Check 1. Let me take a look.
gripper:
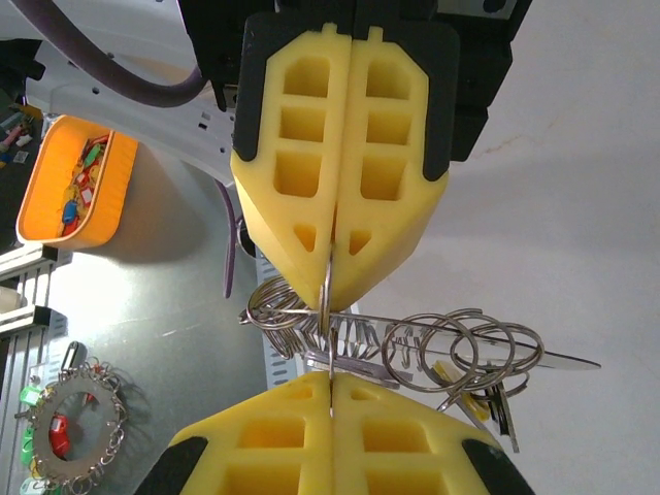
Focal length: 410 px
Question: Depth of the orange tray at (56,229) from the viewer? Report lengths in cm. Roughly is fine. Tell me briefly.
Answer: About 68 cm.

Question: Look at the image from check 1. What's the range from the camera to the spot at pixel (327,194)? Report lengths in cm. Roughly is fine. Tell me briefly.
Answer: Depth: 9 cm.

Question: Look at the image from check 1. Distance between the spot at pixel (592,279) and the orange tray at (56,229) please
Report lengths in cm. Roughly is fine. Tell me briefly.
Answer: It's about 78 cm.

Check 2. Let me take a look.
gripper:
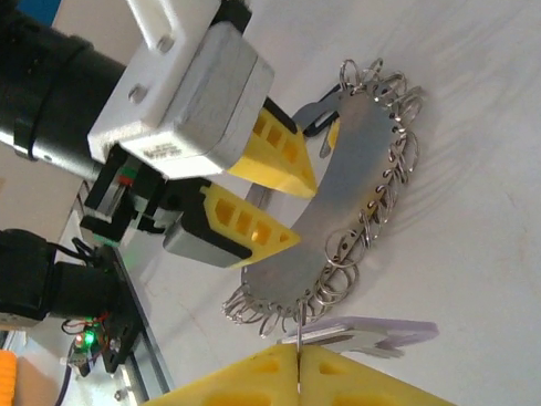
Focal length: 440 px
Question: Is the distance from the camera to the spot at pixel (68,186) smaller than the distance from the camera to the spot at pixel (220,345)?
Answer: no

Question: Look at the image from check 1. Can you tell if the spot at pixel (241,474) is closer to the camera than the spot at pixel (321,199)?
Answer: yes

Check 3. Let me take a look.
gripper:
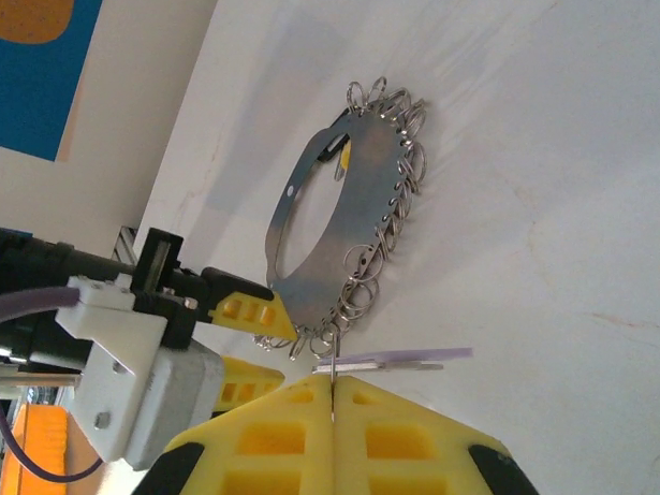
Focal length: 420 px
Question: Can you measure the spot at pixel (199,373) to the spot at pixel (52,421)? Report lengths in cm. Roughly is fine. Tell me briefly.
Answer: Looks like 73 cm.

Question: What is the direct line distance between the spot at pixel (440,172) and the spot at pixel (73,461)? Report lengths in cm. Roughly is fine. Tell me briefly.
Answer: 72 cm or so.

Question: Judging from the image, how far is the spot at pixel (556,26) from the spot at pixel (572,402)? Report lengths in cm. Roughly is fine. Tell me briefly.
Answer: Around 17 cm, point to point.

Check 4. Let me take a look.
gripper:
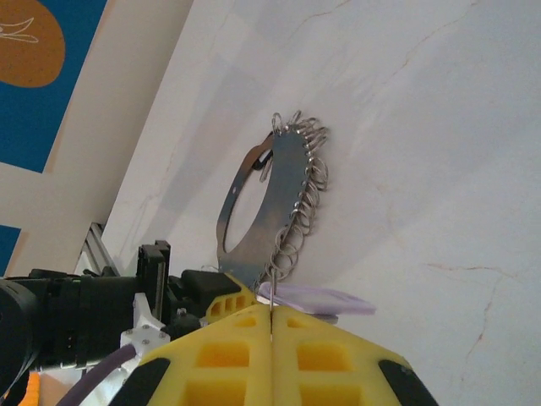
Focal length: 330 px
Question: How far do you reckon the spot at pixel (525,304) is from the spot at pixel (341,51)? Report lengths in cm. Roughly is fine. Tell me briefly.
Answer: Looks like 24 cm.

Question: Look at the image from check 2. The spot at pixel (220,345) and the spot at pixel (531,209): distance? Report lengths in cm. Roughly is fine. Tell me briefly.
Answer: Around 24 cm.

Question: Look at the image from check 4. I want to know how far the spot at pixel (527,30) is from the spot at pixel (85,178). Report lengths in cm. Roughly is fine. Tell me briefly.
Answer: Roughly 78 cm in a straight line.

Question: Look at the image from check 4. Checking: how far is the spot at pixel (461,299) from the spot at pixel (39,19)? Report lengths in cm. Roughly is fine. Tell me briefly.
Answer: roughly 79 cm

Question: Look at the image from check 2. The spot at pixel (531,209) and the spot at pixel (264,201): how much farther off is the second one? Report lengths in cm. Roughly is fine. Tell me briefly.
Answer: Just about 15 cm.

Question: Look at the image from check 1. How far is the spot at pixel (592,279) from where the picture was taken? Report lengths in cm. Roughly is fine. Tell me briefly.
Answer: Close to 40 cm.

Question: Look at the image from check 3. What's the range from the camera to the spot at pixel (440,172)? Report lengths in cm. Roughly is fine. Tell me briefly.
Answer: It's roughly 23 cm from the lens.

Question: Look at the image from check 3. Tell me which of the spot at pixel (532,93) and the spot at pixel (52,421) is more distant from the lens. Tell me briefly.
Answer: That would be the spot at pixel (52,421).

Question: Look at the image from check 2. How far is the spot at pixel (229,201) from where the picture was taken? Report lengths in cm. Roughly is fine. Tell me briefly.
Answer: About 20 cm.

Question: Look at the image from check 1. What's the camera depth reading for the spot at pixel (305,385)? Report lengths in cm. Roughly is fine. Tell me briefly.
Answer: Approximately 8 cm.

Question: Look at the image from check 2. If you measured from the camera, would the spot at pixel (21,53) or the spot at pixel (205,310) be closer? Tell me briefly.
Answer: The spot at pixel (21,53) is nearer the lens.

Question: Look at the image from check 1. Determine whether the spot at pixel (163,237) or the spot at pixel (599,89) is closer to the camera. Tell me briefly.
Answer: The spot at pixel (599,89) is closer.

